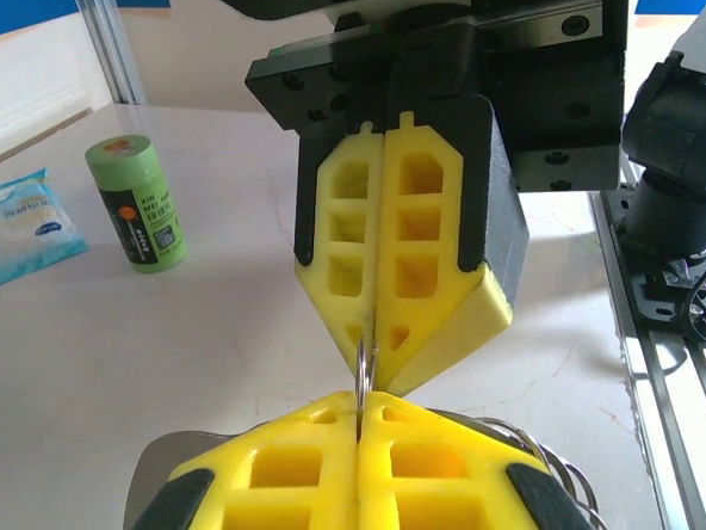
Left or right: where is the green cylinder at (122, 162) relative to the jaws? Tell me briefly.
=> My answer: left.
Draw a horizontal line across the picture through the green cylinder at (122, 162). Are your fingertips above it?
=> No.
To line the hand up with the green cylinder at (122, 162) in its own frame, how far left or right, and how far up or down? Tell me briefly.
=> It's 173 mm left and 24 mm down.
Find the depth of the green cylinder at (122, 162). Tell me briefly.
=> It's roughly 343 mm from the lens.
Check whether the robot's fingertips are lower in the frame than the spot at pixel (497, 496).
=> No.
